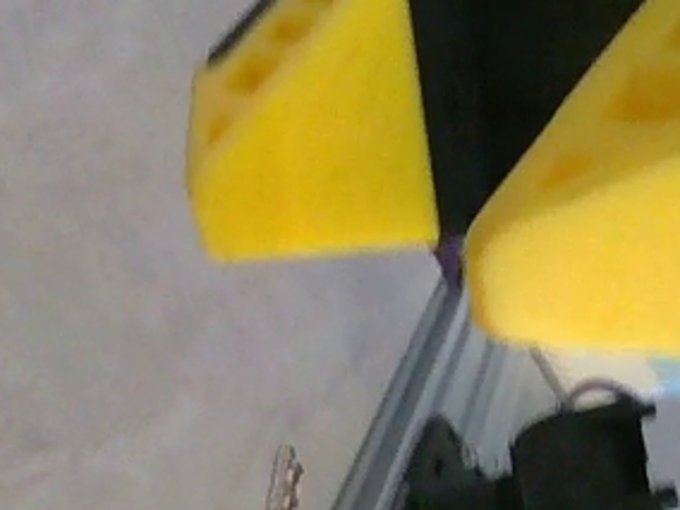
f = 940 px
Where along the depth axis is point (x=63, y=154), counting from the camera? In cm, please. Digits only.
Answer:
44.3
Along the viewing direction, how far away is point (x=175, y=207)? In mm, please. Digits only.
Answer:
499
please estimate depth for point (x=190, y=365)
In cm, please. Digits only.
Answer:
45.4
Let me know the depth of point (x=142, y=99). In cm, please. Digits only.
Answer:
51.5
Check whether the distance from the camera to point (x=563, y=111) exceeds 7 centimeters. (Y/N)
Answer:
Y
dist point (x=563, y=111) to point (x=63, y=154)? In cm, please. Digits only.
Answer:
36.5
